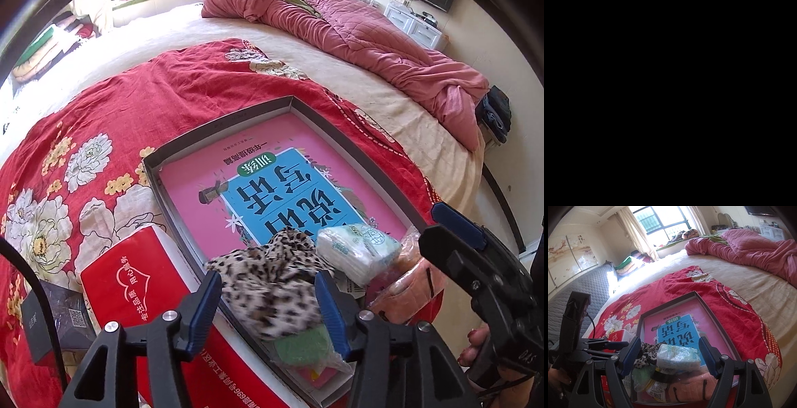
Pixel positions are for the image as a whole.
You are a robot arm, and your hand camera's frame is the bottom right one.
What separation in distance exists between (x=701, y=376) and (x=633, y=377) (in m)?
0.141

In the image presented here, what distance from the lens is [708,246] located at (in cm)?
66.0

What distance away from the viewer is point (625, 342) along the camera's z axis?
0.664 ft

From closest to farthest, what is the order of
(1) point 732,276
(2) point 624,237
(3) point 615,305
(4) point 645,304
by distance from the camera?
(1) point 732,276 → (4) point 645,304 → (3) point 615,305 → (2) point 624,237

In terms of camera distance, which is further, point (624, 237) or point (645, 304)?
point (624, 237)

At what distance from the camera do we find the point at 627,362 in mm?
72

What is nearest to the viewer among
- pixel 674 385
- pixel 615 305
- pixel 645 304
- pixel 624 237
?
pixel 674 385

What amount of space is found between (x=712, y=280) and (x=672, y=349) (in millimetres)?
350

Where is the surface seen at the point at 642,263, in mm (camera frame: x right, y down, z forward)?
(-607, -1058, 1832)

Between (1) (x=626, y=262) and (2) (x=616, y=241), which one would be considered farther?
(2) (x=616, y=241)

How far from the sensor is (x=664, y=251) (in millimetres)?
2432

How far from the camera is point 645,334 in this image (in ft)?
1.016

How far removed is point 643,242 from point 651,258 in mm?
525

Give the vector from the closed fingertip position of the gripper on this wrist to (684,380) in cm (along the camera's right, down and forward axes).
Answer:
(2.1, 7.6, 0.0)

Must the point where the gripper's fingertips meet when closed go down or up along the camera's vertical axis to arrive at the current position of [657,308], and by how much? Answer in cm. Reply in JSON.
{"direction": "up", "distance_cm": 5.2}

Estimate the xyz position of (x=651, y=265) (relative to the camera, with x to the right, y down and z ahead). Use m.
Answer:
(-0.343, -0.824, 1.504)

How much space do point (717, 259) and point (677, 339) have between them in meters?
0.676

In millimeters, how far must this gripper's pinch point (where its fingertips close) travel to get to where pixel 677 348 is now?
55

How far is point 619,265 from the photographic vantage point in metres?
1.638

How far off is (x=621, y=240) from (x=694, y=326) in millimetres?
3149

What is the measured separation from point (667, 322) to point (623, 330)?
5.46 inches

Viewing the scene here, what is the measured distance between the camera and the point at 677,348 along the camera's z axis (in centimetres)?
17.1

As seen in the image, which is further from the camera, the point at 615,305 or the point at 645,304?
the point at 615,305

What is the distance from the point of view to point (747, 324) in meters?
0.174

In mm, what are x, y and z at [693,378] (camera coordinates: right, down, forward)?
(35, 103, 120)

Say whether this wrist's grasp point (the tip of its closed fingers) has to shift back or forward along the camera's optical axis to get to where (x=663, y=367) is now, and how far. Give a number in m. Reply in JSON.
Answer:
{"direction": "forward", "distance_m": 0.024}

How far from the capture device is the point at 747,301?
0.730ft
